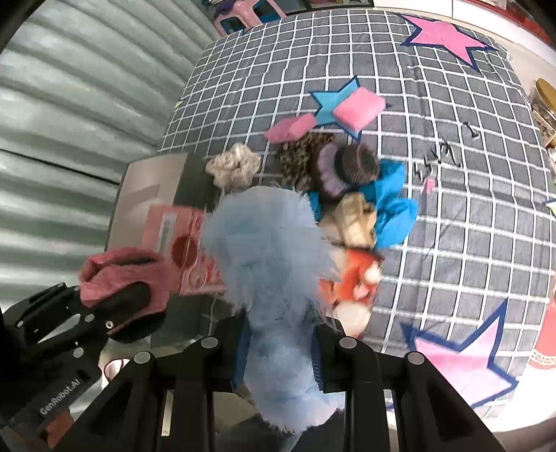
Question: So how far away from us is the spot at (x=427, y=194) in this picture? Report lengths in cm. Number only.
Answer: 23.6

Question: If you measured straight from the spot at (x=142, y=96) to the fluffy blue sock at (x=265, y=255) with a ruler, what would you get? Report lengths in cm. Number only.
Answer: 113.3

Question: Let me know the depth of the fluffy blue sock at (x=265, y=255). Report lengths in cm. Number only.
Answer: 9.2

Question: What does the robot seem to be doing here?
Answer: It seems to be picking up and sorting small soft fabric items, such as socks.

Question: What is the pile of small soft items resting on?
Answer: a grid-patterned cloth with stars

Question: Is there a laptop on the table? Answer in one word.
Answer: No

